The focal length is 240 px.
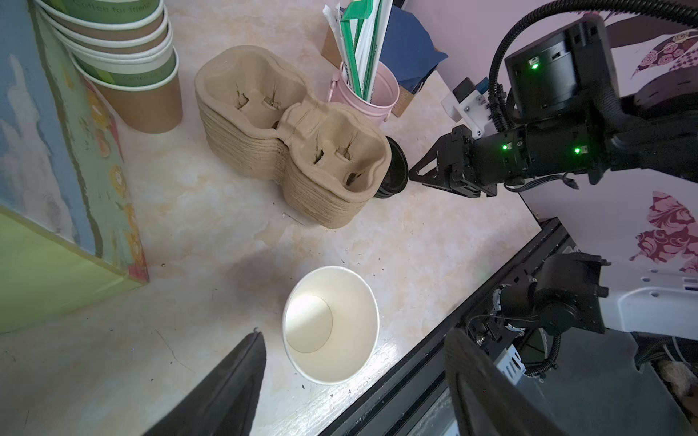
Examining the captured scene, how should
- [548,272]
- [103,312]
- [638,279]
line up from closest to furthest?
[103,312] < [638,279] < [548,272]

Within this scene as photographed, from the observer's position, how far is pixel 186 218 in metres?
0.297

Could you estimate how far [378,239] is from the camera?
0.387 m

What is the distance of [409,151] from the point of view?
1.612 feet

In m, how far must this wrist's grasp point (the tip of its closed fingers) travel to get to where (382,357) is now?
0.267

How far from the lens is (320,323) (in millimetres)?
309

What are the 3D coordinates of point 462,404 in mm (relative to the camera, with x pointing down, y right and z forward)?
(62, 37, 82)

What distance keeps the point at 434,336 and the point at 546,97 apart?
311 millimetres

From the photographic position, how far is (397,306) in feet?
1.169

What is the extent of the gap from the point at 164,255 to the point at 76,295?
8.2 centimetres

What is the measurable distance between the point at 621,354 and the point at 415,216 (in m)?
0.500

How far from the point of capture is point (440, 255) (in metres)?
0.422

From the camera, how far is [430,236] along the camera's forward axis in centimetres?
43.0

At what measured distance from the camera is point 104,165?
0.750 ft

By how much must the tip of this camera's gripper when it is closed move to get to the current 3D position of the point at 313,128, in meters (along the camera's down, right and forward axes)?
(-0.131, -0.041, 0.171)

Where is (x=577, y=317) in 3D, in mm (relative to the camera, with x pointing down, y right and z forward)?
(124, 273, 295)

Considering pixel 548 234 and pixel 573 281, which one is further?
pixel 548 234

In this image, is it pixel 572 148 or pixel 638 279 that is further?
pixel 638 279

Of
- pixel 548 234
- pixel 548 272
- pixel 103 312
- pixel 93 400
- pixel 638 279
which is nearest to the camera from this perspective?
pixel 93 400

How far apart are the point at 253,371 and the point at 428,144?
0.510 m

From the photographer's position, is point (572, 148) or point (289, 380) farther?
point (289, 380)

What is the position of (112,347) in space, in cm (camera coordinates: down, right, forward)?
(12.5, -22.9, 23.2)

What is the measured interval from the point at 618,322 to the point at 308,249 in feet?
1.210

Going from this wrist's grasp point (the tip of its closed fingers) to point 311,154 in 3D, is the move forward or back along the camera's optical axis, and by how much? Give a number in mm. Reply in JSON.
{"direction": "forward", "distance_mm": 192}

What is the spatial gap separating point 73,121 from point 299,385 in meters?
0.307

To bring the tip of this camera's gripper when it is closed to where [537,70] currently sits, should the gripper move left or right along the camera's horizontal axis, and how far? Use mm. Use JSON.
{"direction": "right", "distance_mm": 157}

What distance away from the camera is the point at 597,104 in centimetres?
19.7
